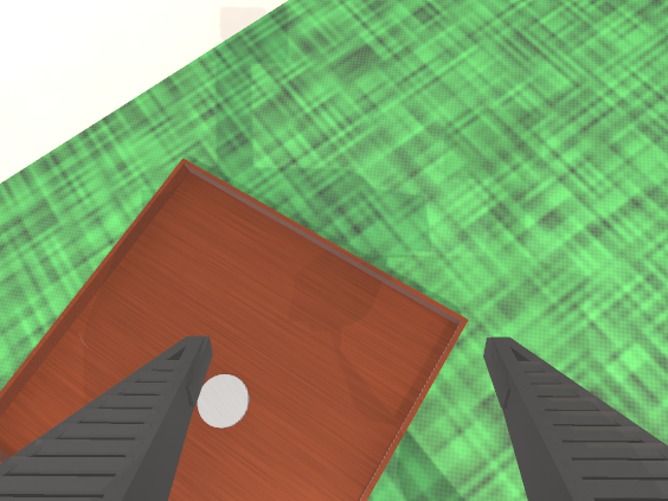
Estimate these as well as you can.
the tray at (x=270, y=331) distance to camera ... 0.235 m
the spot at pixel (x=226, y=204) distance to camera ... 0.260 m
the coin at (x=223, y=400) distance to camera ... 0.224 m
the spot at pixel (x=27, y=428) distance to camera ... 0.231 m
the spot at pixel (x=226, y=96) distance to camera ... 0.286 m
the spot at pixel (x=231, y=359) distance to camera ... 0.232 m
